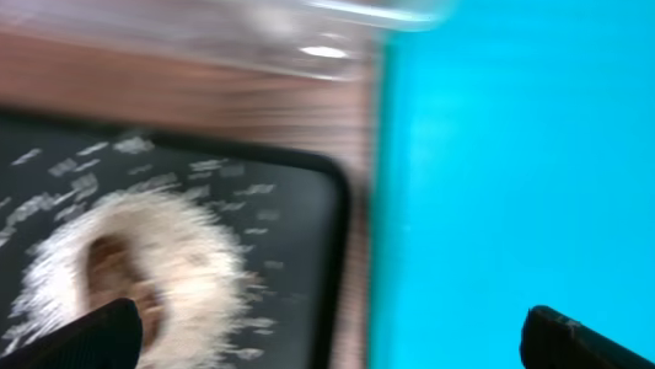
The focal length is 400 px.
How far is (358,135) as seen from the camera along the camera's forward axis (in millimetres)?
251

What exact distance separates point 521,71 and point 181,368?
0.931 feet

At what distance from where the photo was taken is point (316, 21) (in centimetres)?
23.2

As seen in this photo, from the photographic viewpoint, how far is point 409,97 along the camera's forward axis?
0.820 ft

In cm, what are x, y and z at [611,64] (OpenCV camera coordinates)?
(19.3, -8.1, 26.5)

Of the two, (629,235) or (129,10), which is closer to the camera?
(129,10)

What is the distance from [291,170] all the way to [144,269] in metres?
0.101

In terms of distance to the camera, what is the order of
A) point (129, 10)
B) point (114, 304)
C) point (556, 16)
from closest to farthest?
point (114, 304) < point (129, 10) < point (556, 16)

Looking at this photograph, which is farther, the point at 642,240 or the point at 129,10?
the point at 642,240

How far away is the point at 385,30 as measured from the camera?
244mm

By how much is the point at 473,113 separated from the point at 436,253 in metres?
0.094

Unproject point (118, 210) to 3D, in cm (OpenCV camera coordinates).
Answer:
(-12.1, 1.5, 23.2)

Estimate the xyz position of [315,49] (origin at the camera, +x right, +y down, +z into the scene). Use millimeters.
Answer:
(-7, -79, 235)

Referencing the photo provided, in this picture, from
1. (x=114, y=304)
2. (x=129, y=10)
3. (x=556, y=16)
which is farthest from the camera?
(x=556, y=16)

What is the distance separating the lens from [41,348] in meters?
0.067

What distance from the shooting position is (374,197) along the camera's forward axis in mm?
253

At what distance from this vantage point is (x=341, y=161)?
25.0 centimetres

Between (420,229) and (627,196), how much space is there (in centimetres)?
15.0

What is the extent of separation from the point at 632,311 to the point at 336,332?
20.9 centimetres

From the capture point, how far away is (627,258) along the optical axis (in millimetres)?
272

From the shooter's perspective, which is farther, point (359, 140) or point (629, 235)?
point (629, 235)

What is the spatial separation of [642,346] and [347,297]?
0.705 ft

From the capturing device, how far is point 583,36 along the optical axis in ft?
0.857
